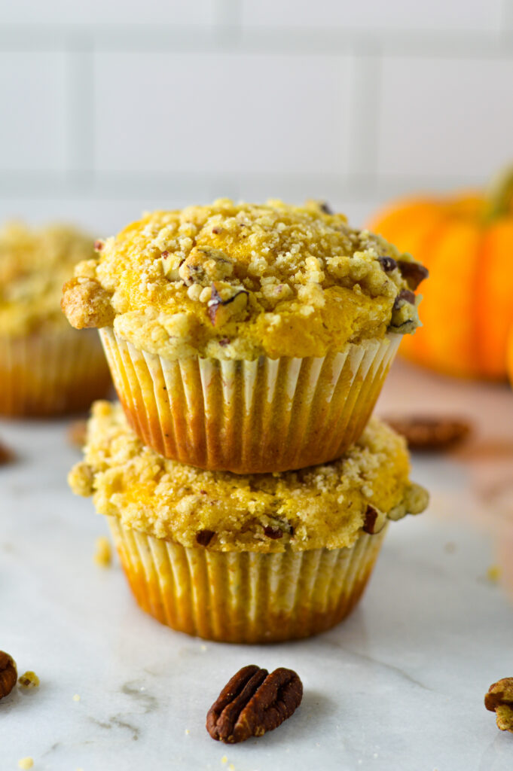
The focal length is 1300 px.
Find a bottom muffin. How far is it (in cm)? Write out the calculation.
Location: (245, 531)
Endpoints: (72, 488), (421, 510)
Apparent size = sqrt((421 - 72)**2 + (510 - 488)**2) = 350 px
True size ~ 8.4 cm
Depth = focal length * true size / apparent size = 1300 * 8.4 / 350 = 31.2 cm
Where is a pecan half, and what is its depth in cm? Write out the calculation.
Location: (254, 703)
Endpoints: (207, 730), (298, 677)
Apparent size = sqrt((298 - 207)**2 + (730 - 677)**2) = 105 px
True size ~ 2.3 cm
Depth = focal length * true size / apparent size = 1300 * 2.3 / 105 = 28.5 cm
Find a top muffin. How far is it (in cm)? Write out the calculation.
Location: (245, 282)
Endpoints: (65, 285), (423, 276)
Apparent size = sqrt((423 - 65)**2 + (285 - 276)**2) = 358 px
True size ~ 8.2 cm
Depth = focal length * true size / apparent size = 1300 * 8.2 / 358 = 29.8 cm
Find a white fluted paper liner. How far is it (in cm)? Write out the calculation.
Location: (250, 404)
Endpoints: (123, 404), (375, 402)
Apparent size = sqrt((375 - 123)**2 + (404 - 402)**2) = 252 px
True size ~ 5.9 cm
Depth = focal length * true size / apparent size = 1300 * 5.9 / 252 = 30.4 cm
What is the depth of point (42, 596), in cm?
34.0
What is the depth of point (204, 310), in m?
0.29
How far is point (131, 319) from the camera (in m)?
0.29
